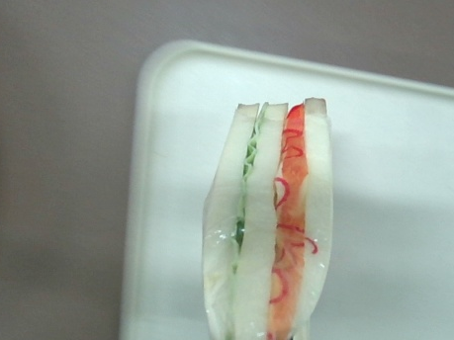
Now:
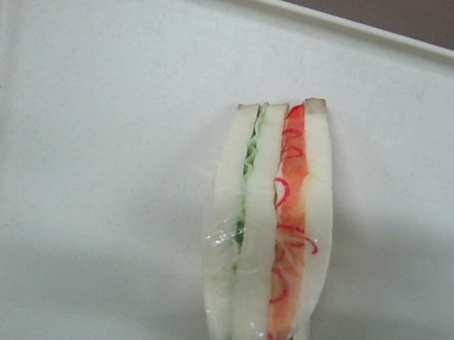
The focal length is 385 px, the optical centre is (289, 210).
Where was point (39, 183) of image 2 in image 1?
[196, 224]
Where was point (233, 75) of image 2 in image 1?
[339, 130]
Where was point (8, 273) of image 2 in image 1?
[176, 292]
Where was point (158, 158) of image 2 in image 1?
hidden
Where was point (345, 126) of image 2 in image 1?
[422, 158]
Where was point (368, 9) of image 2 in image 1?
[435, 72]
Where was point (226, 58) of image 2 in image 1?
[332, 118]
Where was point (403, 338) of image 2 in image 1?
out of view
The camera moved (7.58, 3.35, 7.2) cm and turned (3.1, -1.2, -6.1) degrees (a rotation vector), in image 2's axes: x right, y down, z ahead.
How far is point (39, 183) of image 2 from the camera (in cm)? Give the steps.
In image 1: (196, 224)
Lens distortion: small
Corrected for the turn = (196, 224) rotated by (-3.1, 1.2, 6.1) degrees = (202, 235)
Shift in x = 202 − 39 = 163 px
Pixels from centre = 202 − 289 = -87 px
Depth = (focal length × move right − pixels from centre × move ahead) ÷ shift = (385 × 7.58 − (-87) × 7.2) ÷ 163 = (2918.3 − (-626.4)) ÷ 163 = 3544.7 ÷ 163 = 21.7 cm
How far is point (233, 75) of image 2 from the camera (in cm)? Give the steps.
In image 1: (339, 130)
Lens distortion: small
Corrected for the turn = (339, 130) rotated by (-3.1, 1.2, 6.1) degrees = (354, 157)
Shift in x = 354 − 233 = 121 px
Pixels from centre = 354 − 289 = 65 px
Depth = (focal length × move right − pixels from centre × move ahead) ÷ shift = (385 × 7.58 − 65 × 7.2) ÷ 121 = (2918.3 − 468) ÷ 121 = 2450.3 ÷ 121 = 20.3 cm
